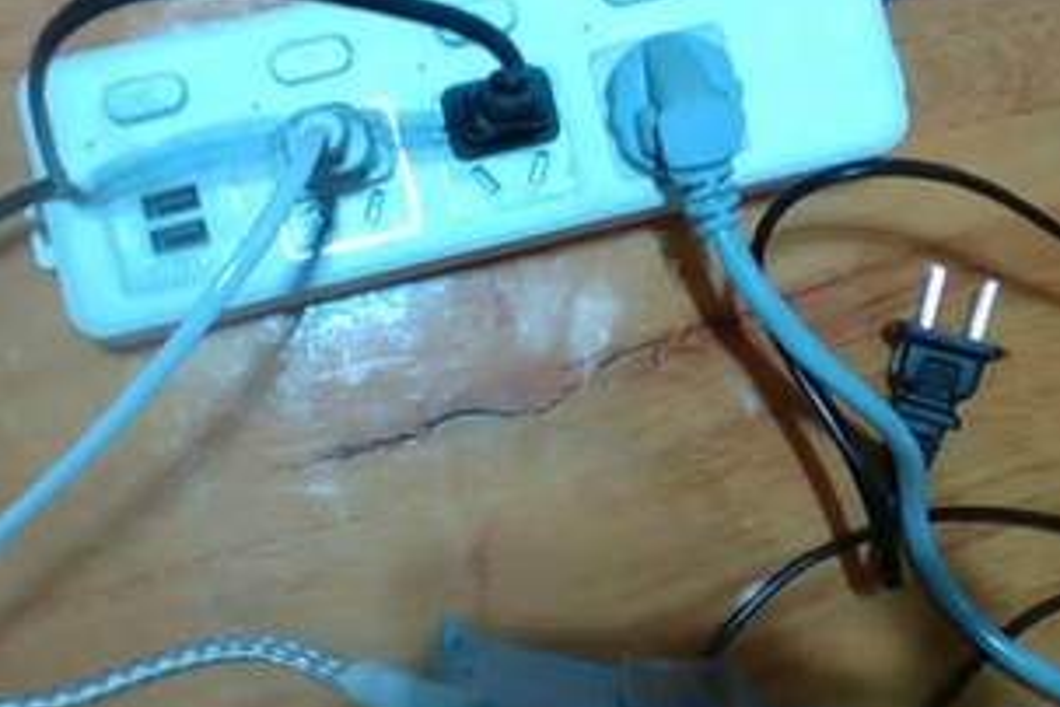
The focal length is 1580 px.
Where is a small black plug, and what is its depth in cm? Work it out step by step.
Pixel: (942, 358)
Opposite edges: (891, 328), (979, 385)
Size in the image = √((979 - 891)² + (385 - 328)²) = 105 px
Actual size ≈ 2.6 cm
Distance = focal length × actual size / size in the image = 1580 × 2.6 / 105 = 39.1 cm
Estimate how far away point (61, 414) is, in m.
0.417
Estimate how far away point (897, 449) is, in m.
0.387
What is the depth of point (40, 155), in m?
0.364
